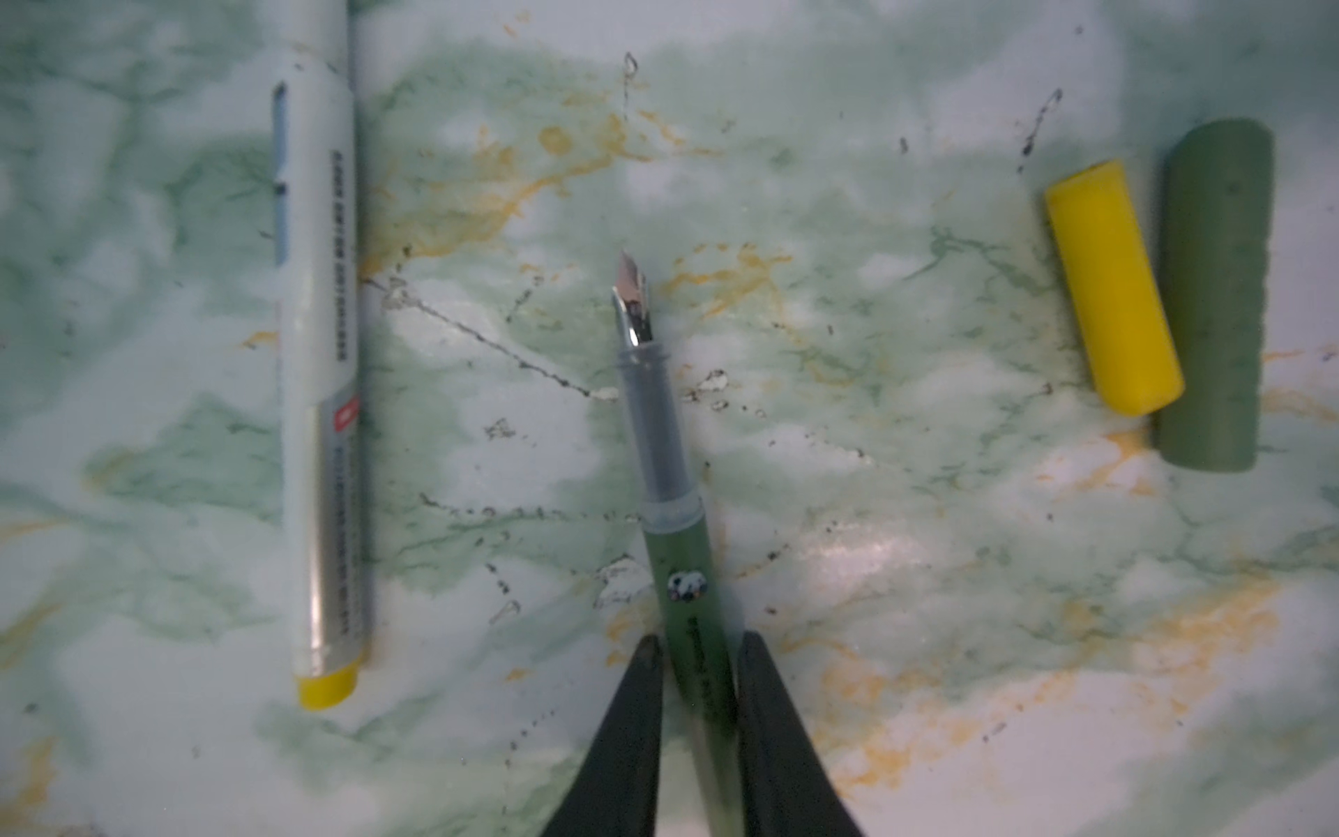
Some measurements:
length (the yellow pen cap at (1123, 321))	0.043 m.
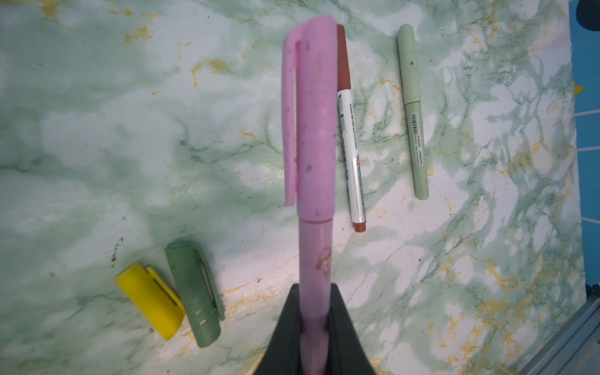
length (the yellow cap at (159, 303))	0.040 m.
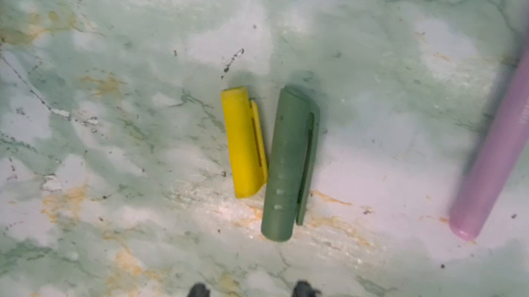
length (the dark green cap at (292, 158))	0.057 m.
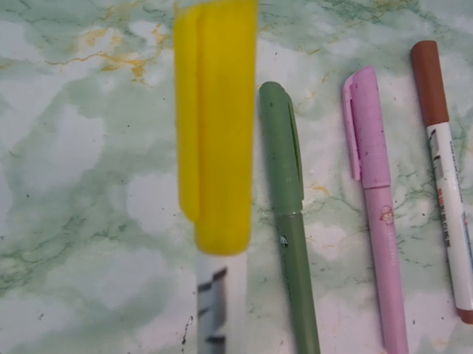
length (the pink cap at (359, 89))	0.055 m.
